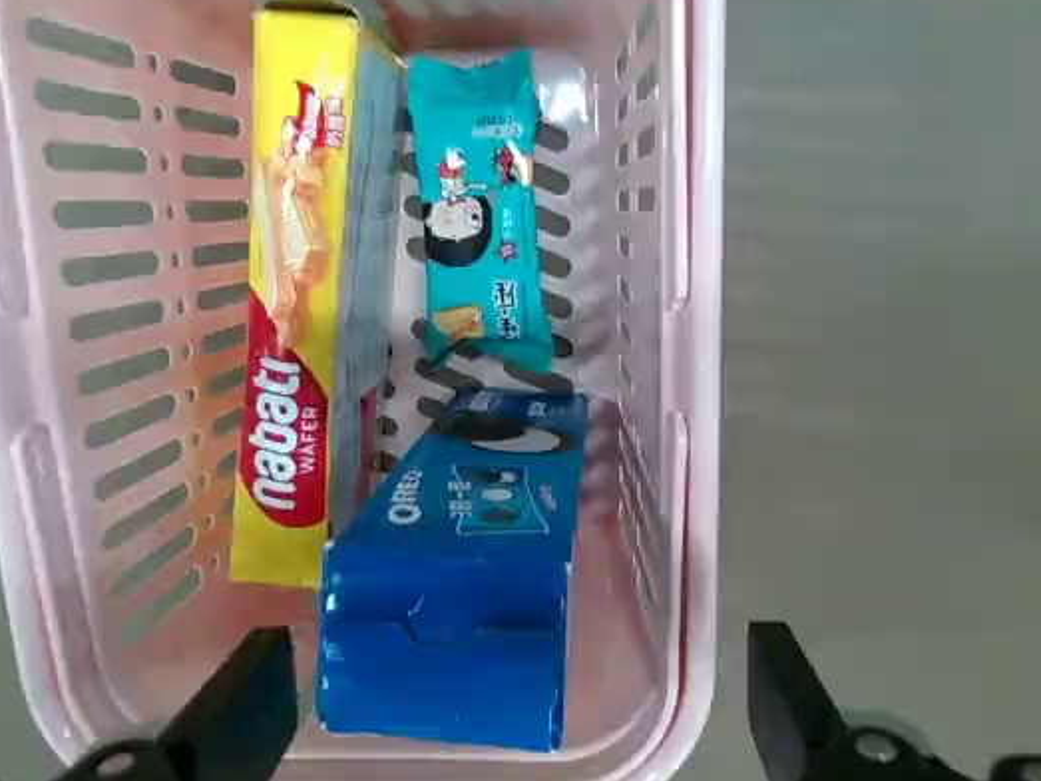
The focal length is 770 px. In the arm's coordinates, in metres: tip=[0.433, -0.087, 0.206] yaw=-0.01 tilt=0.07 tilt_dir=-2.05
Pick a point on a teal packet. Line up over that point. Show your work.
Teal packet: pixel (472, 114)
Where the gripper would land: (541, 548)
Gap right in the image ≈ -0.033 m
Gap up in the image ≈ 0.122 m
Image right, in the arm's axes = (cos(yaw), sin(yaw)) = (cos(-0.01), sin(-0.01)) = (1.000, -0.010)
Image up, in the arm's axes = (-sin(yaw), cos(yaw)) = (0.010, 1.000)
Move = gap right × image right + gap up × image up = -0.033 × (1.000, -0.010) + 0.122 × (0.010, 1.000) = (-0.032, 0.122) m
Target = tip + move = (0.433, -0.087) + (-0.032, 0.122) = (0.401, 0.035) m
Length of the move = √((-0.032)² + 0.122²) = 0.126 m
Lined up already (within 0.02 m)? 0.126 ≥ 0.02, so no
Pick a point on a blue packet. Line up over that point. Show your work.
Blue packet: pixel (450, 572)
Where the gripper would land: (541, 548)
Gap right in the image ≈ -0.021 m
Gap up in the image ≈ -0.002 m
Image right, in the arm's axes = (cos(yaw), sin(yaw)) = (cos(-0.01), sin(-0.01)) = (1.000, -0.010)
Image up, in the arm's axes = (-sin(yaw), cos(yaw)) = (0.010, 1.000)
Move = gap right × image right + gap up × image up = -0.021 × (1.000, -0.010) + (-0.002) × (0.010, 1.000) = (-0.021, -0.002) m
Target = tip + move = (0.433, -0.087) + (-0.021, -0.002) = (0.412, -0.089) m
Length of the move = √((-0.021)² + (-0.002)²) = 0.021 m
Lined up already (within 0.02 m)? 0.021 ≥ 0.02, so no
